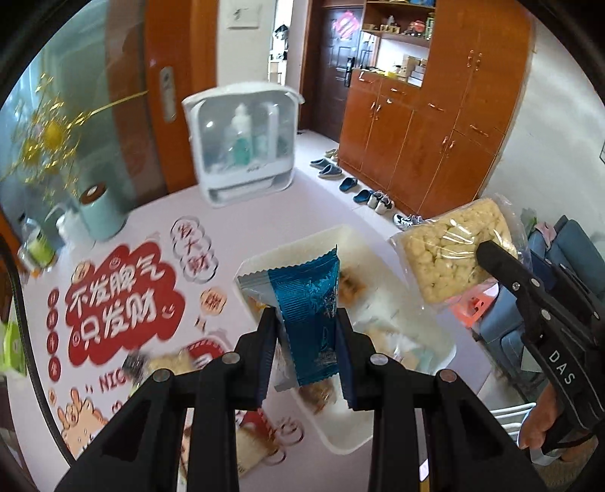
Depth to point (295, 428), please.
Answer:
0.276 m
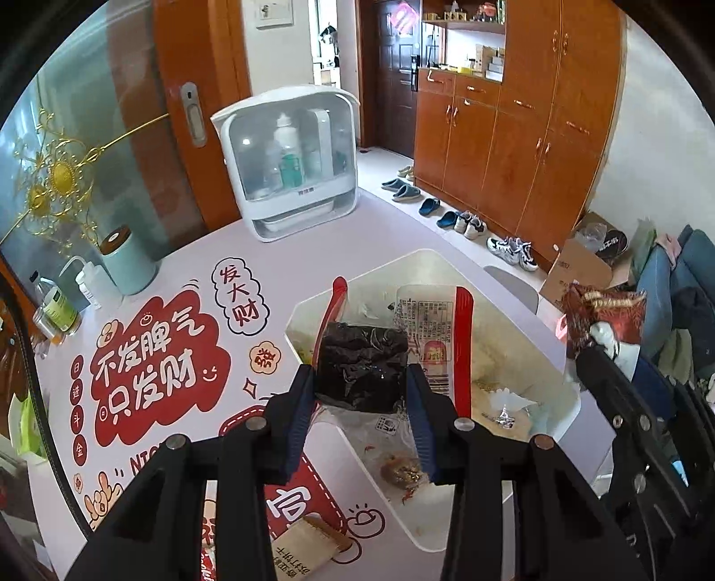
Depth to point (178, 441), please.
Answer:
0.062 m
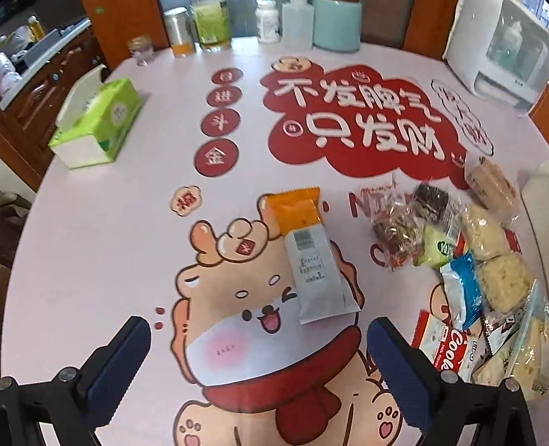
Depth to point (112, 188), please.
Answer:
0.285 m
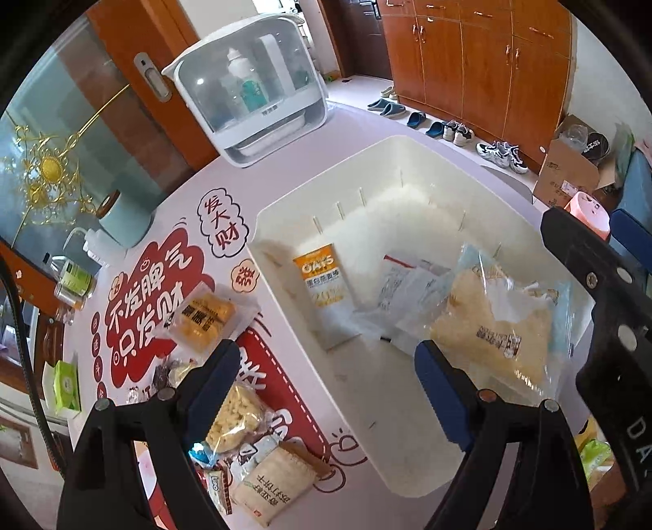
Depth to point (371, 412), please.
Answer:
0.225 m
